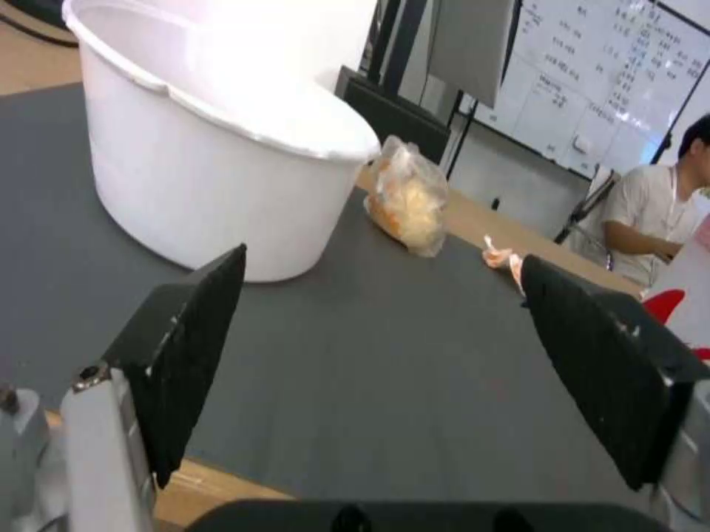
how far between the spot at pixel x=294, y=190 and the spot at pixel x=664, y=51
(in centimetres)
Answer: 324.0
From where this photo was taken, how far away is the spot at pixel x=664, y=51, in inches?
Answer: 94.9
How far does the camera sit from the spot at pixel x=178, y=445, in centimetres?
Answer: 8.6
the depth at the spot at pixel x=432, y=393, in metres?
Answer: 0.254
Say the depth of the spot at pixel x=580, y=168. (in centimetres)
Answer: 275.7
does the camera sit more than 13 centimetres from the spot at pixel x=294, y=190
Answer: yes
